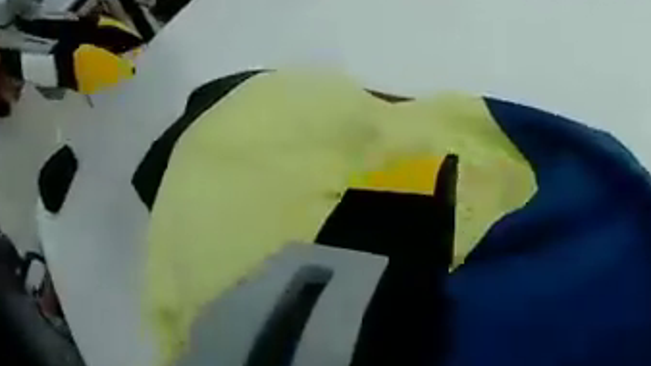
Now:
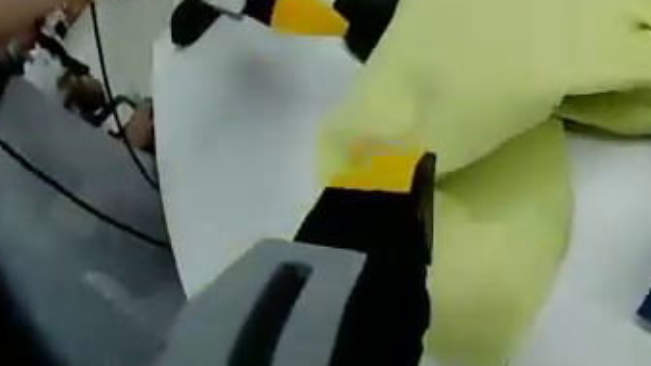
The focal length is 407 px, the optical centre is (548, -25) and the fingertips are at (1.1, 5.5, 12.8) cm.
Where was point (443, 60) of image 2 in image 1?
[191, 249]
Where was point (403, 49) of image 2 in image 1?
[166, 239]
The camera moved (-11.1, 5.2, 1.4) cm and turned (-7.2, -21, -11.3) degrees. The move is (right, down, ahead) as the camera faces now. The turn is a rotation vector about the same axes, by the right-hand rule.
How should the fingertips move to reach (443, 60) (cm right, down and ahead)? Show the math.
Same point in image 1: (191, 249)
Lens distortion: too large to triangulate
Depth by eye ≈ 17.6 cm
Right of the camera ≈ -4.7 cm
Down from the camera ≈ 3.8 cm
Offset = (right, down, depth) - fingertips = (-4.7, 3.8, 17.6) - (1.1, 5.5, 12.8) = (-5.8, -1.7, 4.8) cm
Is that point where the fingertips would close? no
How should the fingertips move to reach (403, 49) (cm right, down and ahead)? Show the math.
Same point in image 1: (166, 239)
Lens distortion: too large to triangulate
Depth by eye ≈ 18.8 cm
Right of the camera ≈ -7.1 cm
Down from the camera ≈ 3.6 cm
Offset = (right, down, depth) - fingertips = (-7.1, 3.6, 18.8) - (1.1, 5.5, 12.8) = (-8.2, -1.9, 6.0) cm
Is that point where the fingertips would close? no
